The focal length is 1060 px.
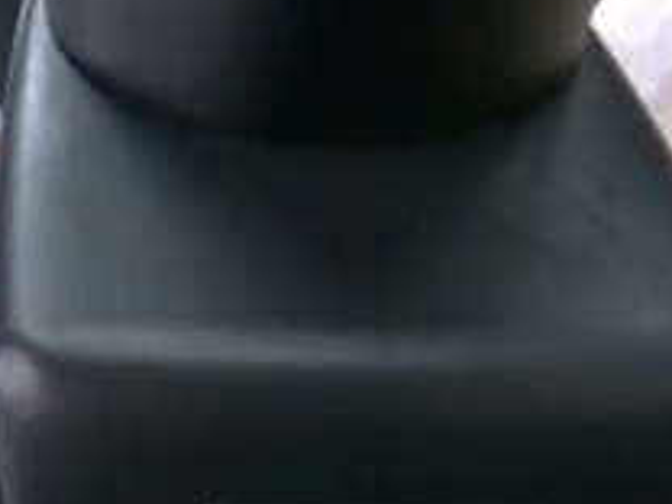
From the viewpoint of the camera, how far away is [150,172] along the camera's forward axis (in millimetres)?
56

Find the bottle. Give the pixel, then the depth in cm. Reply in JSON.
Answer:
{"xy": [363, 389], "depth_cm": 4.9}

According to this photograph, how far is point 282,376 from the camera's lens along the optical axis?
0.158 ft

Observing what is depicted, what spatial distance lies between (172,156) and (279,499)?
0.02 meters

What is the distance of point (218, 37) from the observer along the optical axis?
0.06 meters

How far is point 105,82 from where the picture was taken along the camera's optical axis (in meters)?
0.06

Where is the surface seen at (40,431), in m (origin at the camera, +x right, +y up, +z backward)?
(-0.014, -0.008, -0.048)

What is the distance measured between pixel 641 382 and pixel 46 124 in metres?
0.03

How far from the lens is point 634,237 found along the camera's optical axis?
57 mm

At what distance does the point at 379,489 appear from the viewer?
0.170 ft

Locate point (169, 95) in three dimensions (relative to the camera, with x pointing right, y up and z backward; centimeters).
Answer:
(-0.9, 0.9, -5.8)

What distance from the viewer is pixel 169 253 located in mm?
51

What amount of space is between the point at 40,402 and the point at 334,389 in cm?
1.4

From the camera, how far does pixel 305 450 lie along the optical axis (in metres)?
0.05

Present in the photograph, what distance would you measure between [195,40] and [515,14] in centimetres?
1.7
